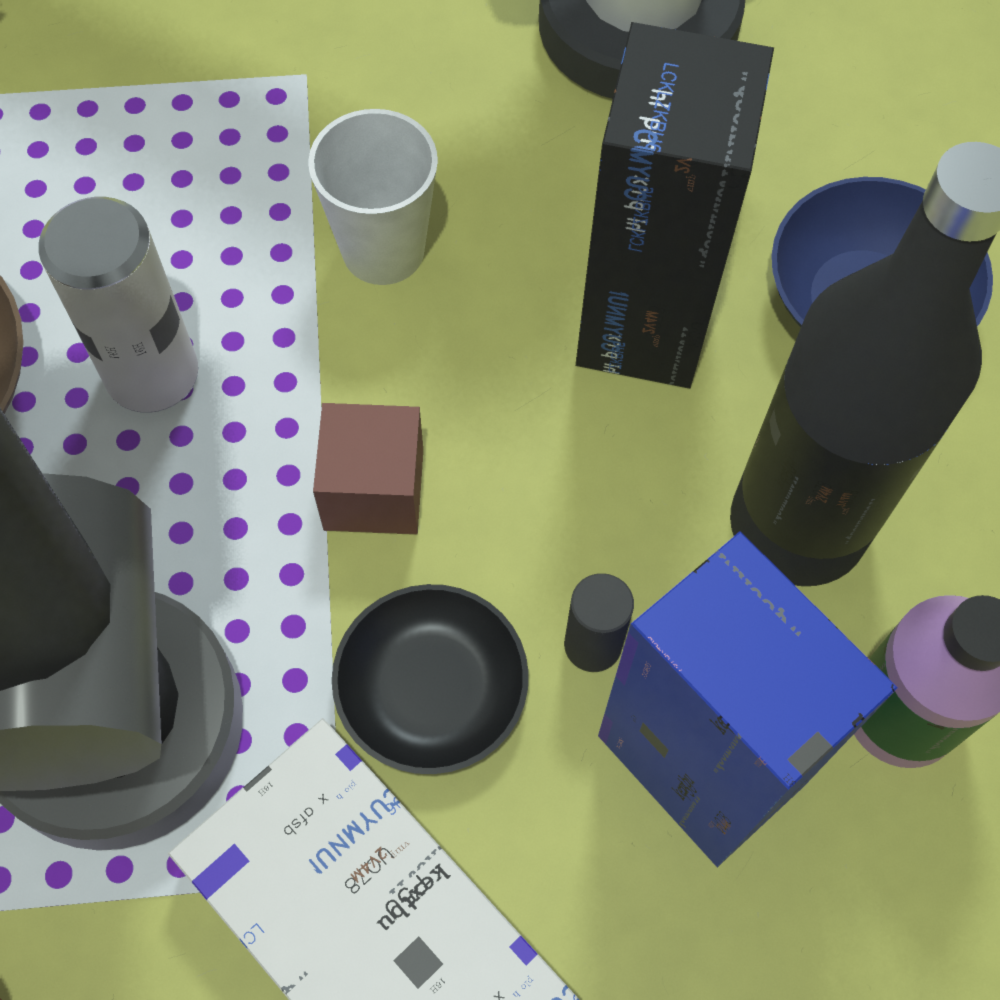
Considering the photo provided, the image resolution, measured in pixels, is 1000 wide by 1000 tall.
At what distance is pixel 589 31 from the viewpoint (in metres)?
0.85

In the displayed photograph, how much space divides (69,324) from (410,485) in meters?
0.24

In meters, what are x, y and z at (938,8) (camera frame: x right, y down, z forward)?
(0.286, -0.321, 0.905)

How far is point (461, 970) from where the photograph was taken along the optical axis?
2.042 ft

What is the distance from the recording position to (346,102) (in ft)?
2.85

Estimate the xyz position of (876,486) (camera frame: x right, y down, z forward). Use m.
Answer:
(0.169, -0.006, 0.623)

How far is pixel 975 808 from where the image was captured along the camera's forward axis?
2.269 ft

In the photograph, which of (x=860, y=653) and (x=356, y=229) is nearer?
(x=860, y=653)

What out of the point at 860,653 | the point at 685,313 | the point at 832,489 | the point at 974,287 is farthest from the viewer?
the point at 974,287

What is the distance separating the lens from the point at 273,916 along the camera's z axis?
0.63 meters

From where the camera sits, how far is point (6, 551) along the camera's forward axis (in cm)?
44.0

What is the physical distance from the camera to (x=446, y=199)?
2.753ft

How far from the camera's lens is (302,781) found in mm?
657

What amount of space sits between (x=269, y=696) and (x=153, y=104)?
1.289 feet

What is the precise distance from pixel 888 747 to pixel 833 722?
6.64 inches

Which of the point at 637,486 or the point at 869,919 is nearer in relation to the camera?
the point at 869,919

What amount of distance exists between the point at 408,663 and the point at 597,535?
0.407 ft

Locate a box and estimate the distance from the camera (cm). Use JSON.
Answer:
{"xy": [735, 697], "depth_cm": 53.3}
